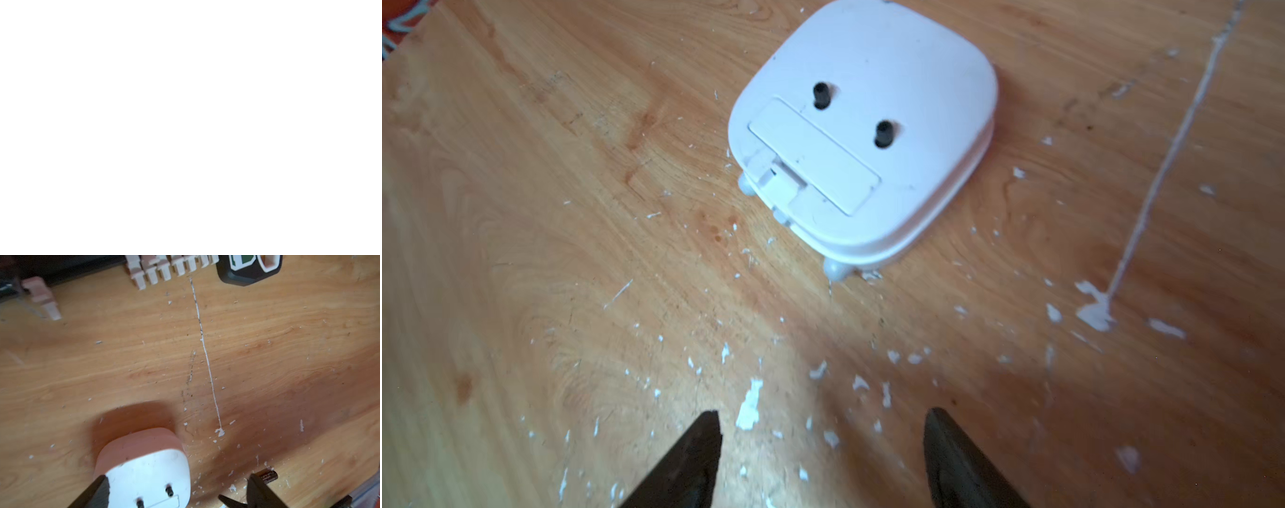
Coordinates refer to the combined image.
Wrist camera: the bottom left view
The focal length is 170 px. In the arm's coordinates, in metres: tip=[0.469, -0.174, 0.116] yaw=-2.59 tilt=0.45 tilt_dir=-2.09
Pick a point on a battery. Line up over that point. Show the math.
Battery: pixel (269, 474)
Where the gripper would land: (144, 417)
Offset right in the image ≈ 0.203 m
Offset up in the image ≈ -0.131 m
Image right, in the arm's axes = (cos(yaw), sin(yaw)) = (cos(-2.59), sin(-2.59)) = (-0.852, -0.524)
Image up, in the arm's axes = (-sin(yaw), cos(yaw)) = (0.524, -0.852)
Move = offset right * image right + offset up * image up = 0.203 * (-0.852, -0.524) + (-0.131) * (0.524, -0.852) = (-0.242, 0.005) m
New position = tip + move = (0.469, -0.174) + (-0.242, 0.005) = (0.227, -0.169) m
Length of the move = sqrt((-0.242)^2 + 0.005^2) = 0.242 m
Lined up before moving (within 0.02 m)? 0.242 >= 0.02, so no
